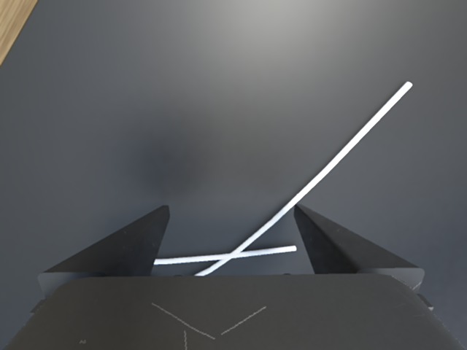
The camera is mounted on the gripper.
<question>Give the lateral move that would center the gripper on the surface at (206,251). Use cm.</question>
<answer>2.0 left</answer>
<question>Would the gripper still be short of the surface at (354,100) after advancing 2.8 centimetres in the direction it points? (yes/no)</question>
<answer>No</answer>
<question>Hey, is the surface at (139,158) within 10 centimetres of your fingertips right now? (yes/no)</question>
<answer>Yes</answer>
